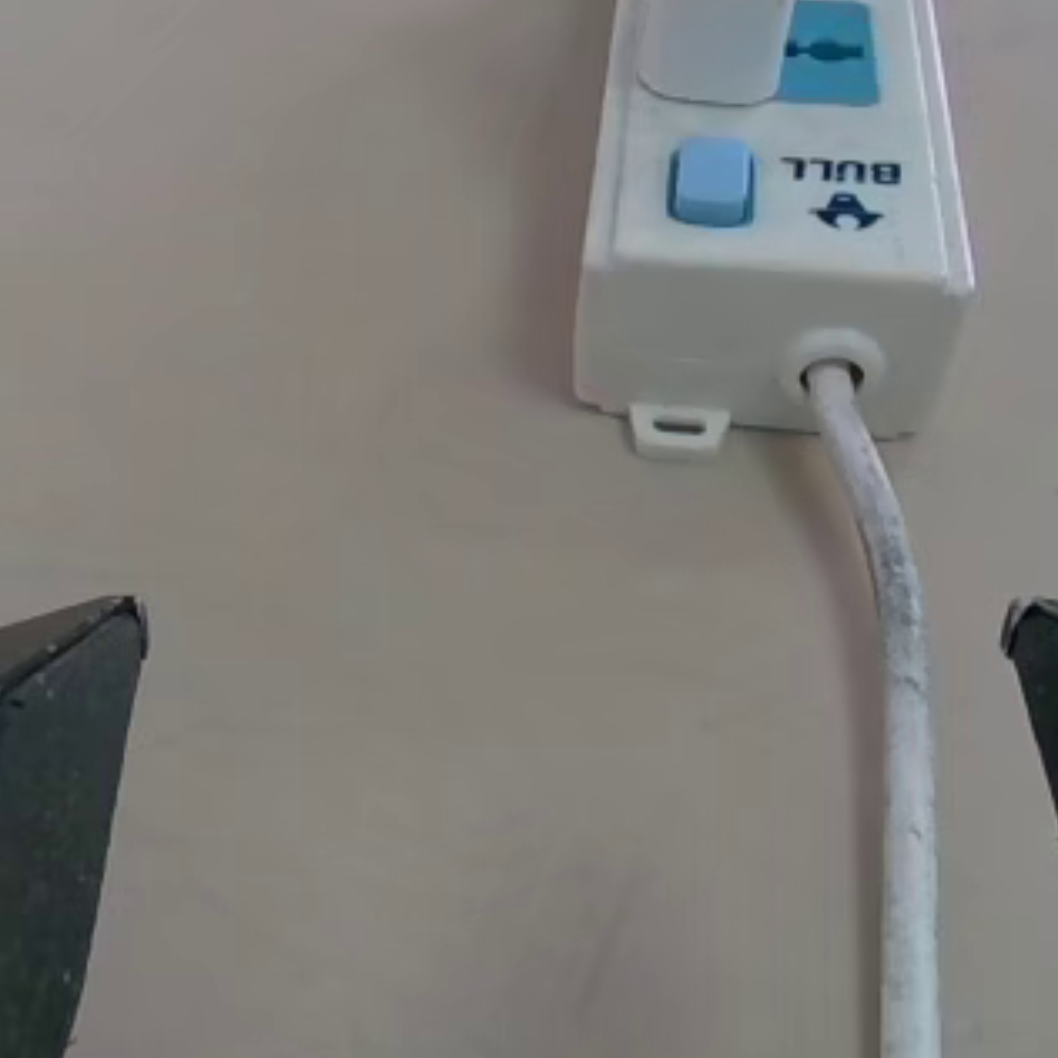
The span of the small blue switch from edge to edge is 0.5 inches.
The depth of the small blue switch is 7.7 inches.
